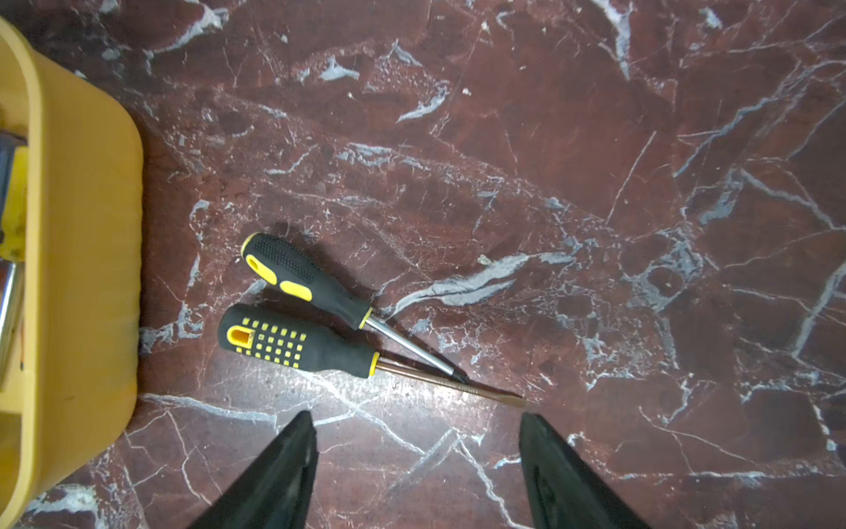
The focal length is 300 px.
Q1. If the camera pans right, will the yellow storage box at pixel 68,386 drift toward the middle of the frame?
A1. No.

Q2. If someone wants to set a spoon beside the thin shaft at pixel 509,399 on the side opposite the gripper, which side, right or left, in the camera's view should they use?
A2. Right.

